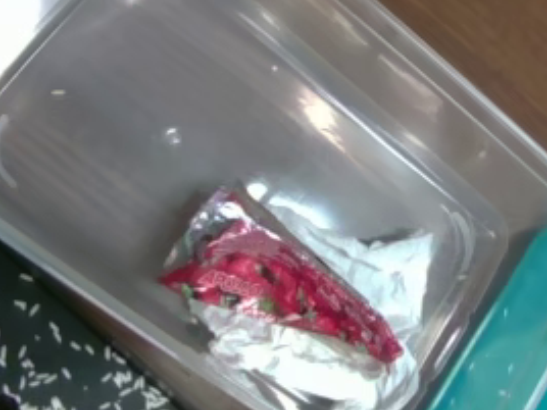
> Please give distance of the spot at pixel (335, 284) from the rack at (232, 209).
Not visible
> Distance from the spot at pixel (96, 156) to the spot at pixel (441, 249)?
0.216 m
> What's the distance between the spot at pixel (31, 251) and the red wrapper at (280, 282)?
0.117 m
